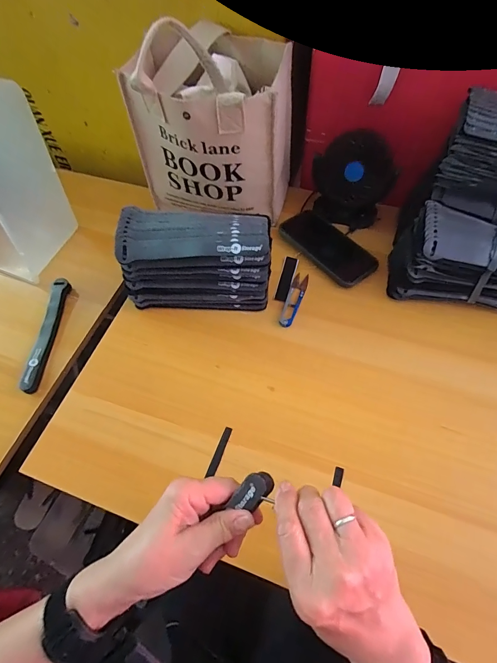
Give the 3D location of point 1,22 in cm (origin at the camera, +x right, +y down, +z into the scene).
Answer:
(-41.4, -51.8, 56.5)

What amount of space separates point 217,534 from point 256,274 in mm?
310

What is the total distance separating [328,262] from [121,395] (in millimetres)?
438

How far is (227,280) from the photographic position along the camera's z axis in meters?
0.469

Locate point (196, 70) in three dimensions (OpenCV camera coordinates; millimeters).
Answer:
(-71, -361, 466)

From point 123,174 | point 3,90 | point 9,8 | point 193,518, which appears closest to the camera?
point 193,518

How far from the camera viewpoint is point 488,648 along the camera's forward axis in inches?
13.70

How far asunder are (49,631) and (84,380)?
0.276 meters

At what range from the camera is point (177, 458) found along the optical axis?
467 mm

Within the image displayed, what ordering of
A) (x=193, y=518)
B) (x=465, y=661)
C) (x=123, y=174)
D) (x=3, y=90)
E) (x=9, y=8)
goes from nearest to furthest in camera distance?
(x=193, y=518) < (x=465, y=661) < (x=3, y=90) < (x=9, y=8) < (x=123, y=174)

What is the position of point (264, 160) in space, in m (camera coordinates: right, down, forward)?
(0.023, -0.242, 0.477)

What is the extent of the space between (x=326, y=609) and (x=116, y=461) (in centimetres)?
33.3

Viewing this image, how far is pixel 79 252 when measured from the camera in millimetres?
657

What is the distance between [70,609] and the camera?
256mm

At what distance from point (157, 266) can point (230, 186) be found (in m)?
0.171

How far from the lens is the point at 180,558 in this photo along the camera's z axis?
253mm

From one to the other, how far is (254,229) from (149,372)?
25.3cm

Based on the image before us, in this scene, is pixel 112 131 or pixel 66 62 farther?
pixel 112 131

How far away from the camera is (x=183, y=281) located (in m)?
0.477

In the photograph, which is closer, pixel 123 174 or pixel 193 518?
pixel 193 518

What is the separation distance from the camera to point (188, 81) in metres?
0.476

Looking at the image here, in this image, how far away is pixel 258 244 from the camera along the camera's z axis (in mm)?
433

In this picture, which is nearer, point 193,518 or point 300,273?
point 193,518
